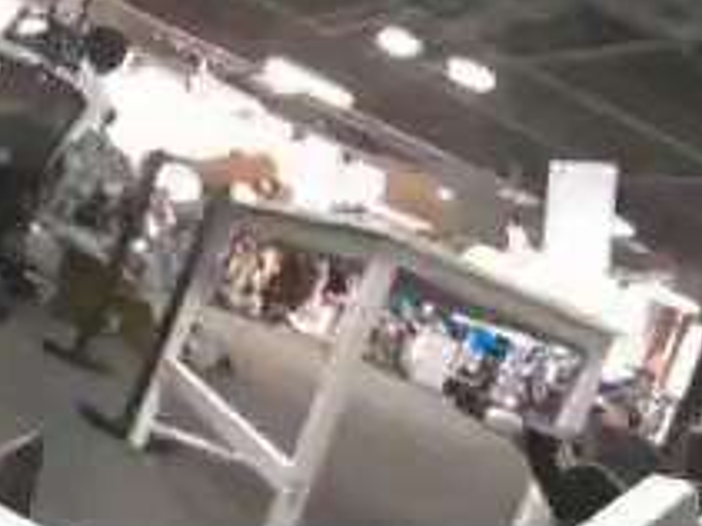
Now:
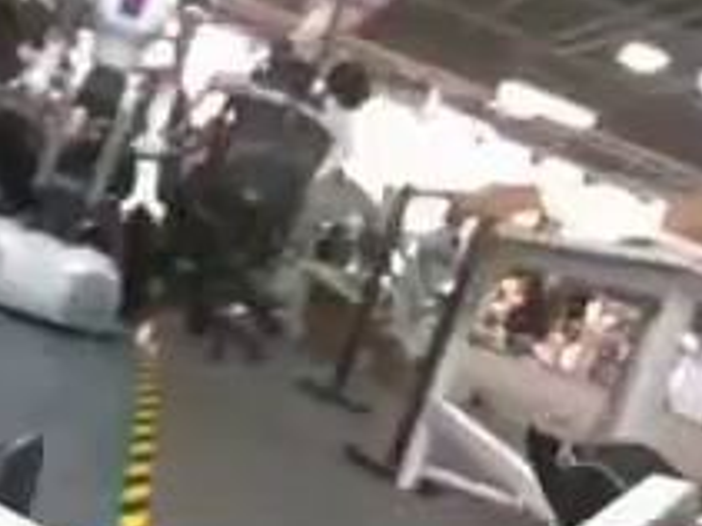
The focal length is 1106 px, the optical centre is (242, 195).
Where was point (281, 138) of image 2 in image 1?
[34, 98]
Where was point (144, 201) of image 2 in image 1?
out of view
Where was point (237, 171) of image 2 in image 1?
out of view
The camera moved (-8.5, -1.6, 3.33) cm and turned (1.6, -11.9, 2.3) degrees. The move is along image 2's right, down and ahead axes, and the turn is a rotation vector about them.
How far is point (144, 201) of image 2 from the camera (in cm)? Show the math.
In image 1: out of view, so can't triangulate
Depth by eye ≈ 436.0 cm
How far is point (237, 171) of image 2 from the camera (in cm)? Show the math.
In image 1: out of view, so can't triangulate
Depth by eye ≈ 516.2 cm
